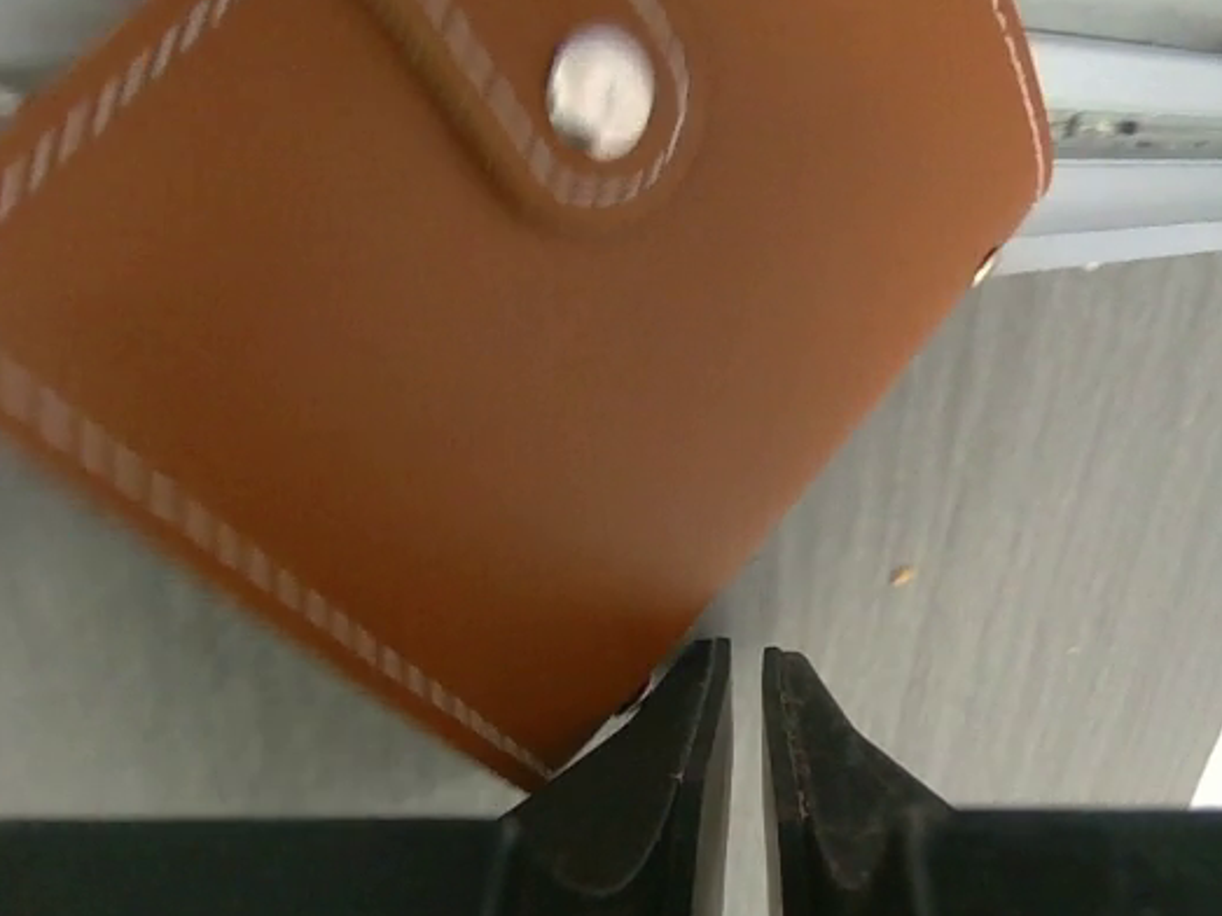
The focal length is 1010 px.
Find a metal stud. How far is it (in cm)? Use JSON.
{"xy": [603, 75], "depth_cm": 9.2}
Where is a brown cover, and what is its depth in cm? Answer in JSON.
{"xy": [452, 372], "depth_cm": 9.6}
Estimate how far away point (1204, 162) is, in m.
0.212
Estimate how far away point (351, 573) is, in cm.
9.8
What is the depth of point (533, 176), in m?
0.092
